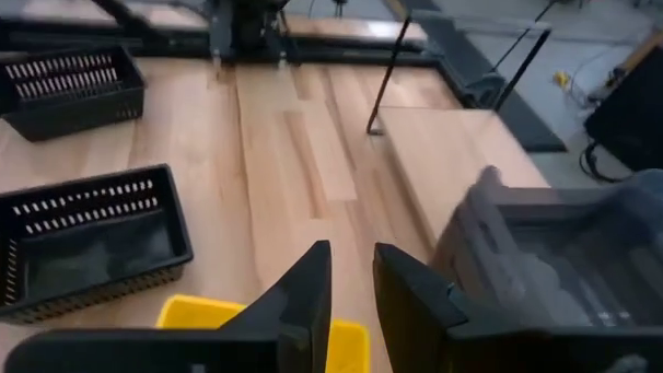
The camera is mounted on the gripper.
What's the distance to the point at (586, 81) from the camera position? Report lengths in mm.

2760 millimeters

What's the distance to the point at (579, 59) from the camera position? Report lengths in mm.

2992 millimeters

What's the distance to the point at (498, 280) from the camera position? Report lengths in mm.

246 millimeters

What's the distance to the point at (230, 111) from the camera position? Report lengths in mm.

511 millimeters

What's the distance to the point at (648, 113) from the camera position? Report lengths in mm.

1839 millimeters

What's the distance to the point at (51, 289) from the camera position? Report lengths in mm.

305 millimeters

